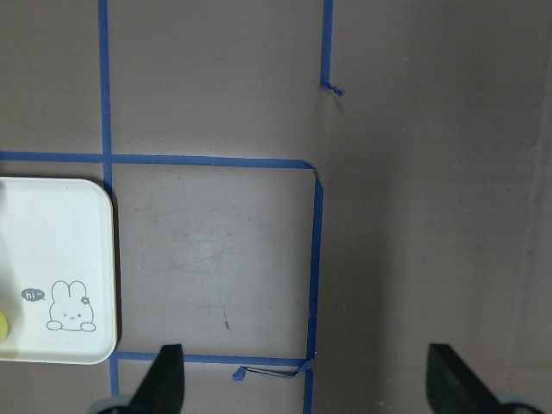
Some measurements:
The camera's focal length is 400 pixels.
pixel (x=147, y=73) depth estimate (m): 0.436
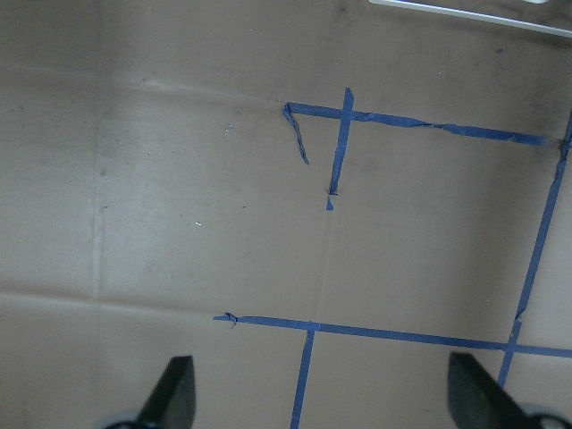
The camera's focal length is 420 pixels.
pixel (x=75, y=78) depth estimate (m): 0.414
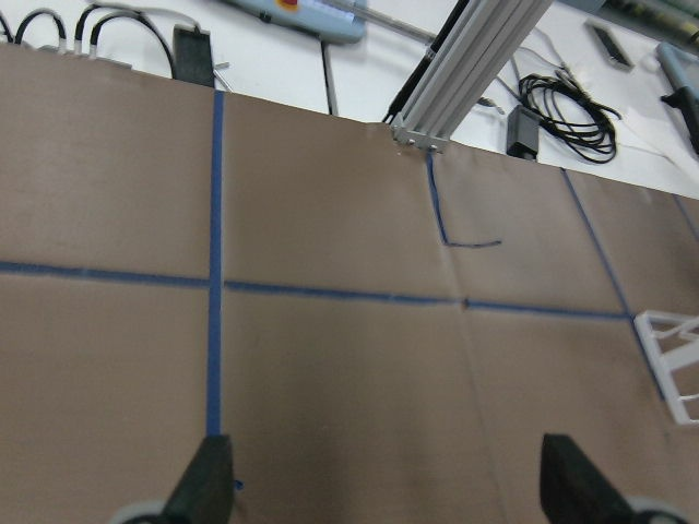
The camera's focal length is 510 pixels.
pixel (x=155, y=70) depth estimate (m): 0.607
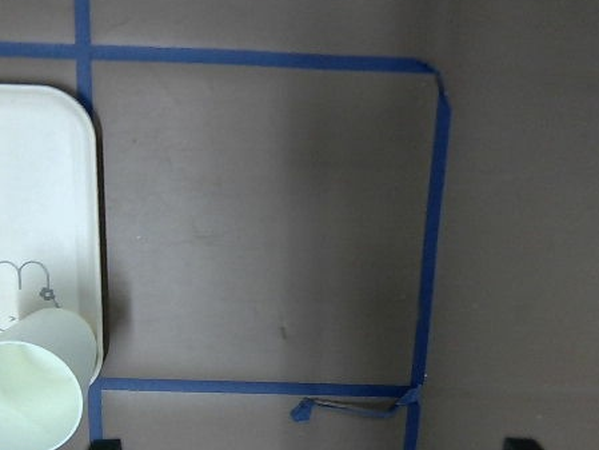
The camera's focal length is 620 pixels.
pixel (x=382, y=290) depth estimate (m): 0.450
